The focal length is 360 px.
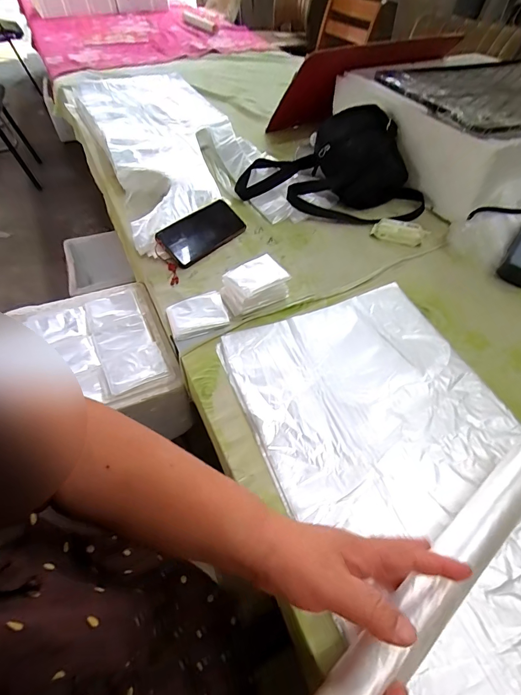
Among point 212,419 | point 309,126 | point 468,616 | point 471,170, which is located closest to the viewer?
point 468,616

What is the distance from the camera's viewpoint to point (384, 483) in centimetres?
38.7

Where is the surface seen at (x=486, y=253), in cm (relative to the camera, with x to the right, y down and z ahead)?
(39.5, -16.2, 62.3)

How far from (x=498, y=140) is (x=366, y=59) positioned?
0.396m

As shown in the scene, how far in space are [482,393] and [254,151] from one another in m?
0.714

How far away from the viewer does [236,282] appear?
21.62 inches

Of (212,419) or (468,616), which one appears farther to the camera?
(212,419)

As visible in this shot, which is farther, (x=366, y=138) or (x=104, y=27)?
(x=104, y=27)

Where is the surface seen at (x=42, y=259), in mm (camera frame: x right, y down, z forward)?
(-1025, -408, 1747)

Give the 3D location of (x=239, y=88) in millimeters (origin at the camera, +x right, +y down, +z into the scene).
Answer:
(-69, -874, 1261)

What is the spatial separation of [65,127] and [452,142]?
2388mm

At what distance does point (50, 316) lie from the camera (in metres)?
0.611

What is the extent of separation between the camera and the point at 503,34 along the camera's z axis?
121.0 cm

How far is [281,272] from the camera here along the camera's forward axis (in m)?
0.558

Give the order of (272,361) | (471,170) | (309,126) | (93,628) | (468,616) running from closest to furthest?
(93,628), (468,616), (272,361), (471,170), (309,126)

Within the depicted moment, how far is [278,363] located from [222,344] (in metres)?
0.090

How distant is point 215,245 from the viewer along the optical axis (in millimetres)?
682

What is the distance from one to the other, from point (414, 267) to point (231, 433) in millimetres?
433

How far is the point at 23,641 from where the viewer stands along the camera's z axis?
0.165 m

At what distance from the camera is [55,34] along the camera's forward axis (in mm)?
1651

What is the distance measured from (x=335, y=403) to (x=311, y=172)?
533 mm

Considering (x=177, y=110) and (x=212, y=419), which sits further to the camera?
(x=177, y=110)

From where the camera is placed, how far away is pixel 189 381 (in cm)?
49.2
